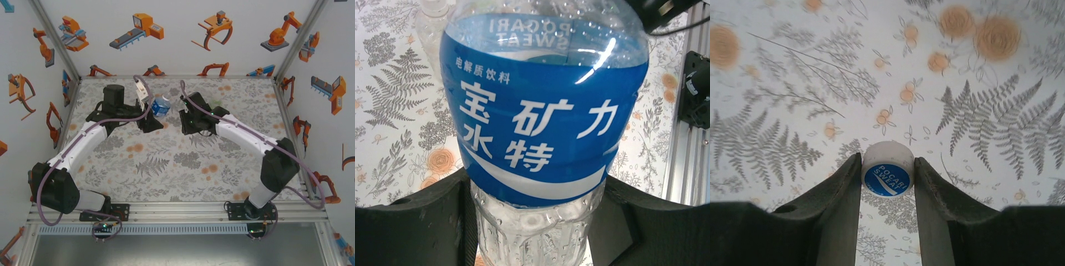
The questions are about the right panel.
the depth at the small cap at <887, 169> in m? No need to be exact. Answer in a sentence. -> I'd say 0.14 metres.
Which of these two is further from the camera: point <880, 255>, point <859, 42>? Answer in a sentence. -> Point <880, 255> is the more distant one.
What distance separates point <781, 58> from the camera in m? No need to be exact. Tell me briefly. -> Roughly 0.28 metres.
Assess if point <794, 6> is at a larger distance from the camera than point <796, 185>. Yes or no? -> no
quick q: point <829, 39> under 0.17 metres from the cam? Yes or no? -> no
